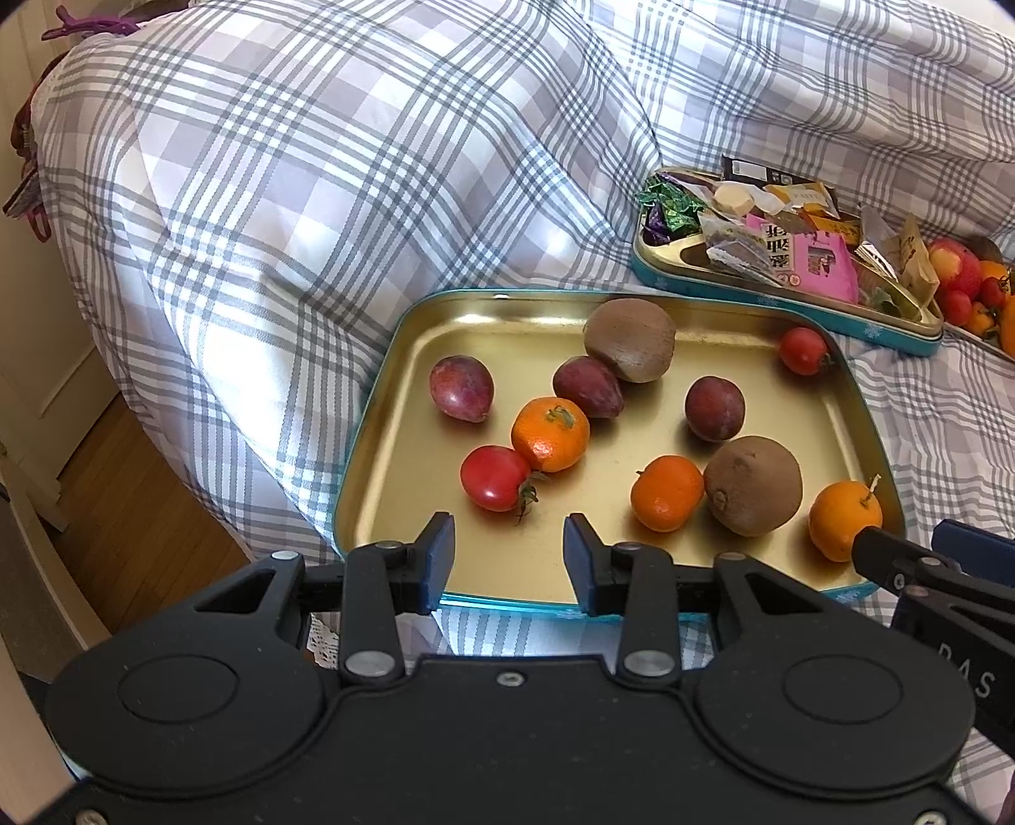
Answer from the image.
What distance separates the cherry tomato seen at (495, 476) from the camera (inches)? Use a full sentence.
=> The cherry tomato seen at (495, 476) lies at roughly 9.3 in from the camera.
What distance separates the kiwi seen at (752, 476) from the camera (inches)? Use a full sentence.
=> The kiwi seen at (752, 476) lies at roughly 8.1 in from the camera.
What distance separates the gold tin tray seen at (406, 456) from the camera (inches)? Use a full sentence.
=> The gold tin tray seen at (406, 456) lies at roughly 10.8 in from the camera.
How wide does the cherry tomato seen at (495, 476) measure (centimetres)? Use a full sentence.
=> Measured across, the cherry tomato seen at (495, 476) comes to 3.5 cm.
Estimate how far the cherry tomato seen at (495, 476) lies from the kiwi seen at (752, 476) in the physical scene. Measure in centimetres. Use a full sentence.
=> The vector from the kiwi seen at (752, 476) to the cherry tomato seen at (495, 476) has a length of 12.7 cm.
